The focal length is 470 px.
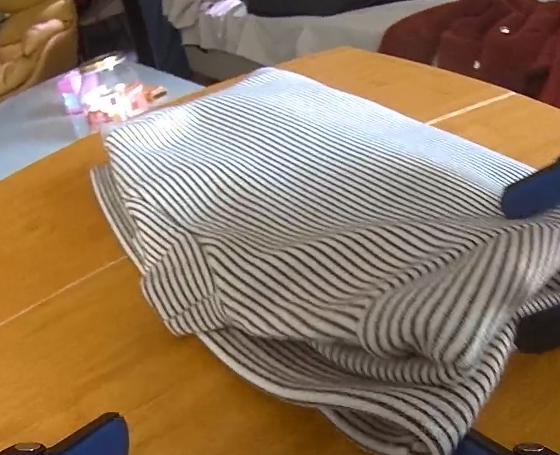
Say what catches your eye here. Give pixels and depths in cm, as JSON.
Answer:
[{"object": "desk", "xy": [23, 353], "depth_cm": 22.2}]

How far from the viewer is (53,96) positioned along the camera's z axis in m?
1.303

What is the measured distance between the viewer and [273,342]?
183mm

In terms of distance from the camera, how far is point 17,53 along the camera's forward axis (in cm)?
213.1

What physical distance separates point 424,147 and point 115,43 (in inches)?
174.48

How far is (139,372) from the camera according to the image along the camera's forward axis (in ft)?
0.655

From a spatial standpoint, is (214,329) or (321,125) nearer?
(214,329)

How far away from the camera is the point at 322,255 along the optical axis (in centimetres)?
19.1

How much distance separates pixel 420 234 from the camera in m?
0.190

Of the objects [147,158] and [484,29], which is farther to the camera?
[484,29]

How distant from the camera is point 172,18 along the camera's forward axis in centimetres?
214.1

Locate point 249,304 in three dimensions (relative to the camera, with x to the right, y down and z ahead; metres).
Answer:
(-0.012, 0.030, 0.184)

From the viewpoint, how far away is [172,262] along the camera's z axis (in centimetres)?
20.9

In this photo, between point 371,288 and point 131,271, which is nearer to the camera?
point 371,288

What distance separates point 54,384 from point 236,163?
15.1cm

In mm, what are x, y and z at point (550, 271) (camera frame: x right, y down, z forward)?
(101, 13, 156)

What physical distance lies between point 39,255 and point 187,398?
18.3 cm

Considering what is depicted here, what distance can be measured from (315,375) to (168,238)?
0.325 feet
